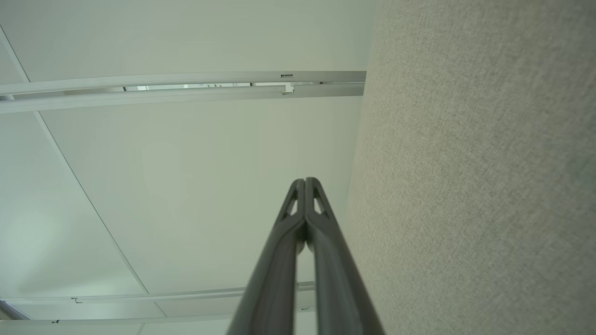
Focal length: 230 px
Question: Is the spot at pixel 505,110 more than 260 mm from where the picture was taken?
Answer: no

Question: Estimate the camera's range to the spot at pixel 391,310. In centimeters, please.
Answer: 29.0

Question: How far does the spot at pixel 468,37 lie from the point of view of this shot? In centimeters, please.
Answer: 14.6

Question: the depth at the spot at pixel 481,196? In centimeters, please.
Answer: 14.3

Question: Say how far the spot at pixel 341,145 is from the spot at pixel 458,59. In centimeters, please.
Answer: 57.8

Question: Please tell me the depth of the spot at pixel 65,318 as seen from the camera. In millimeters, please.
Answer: 1097

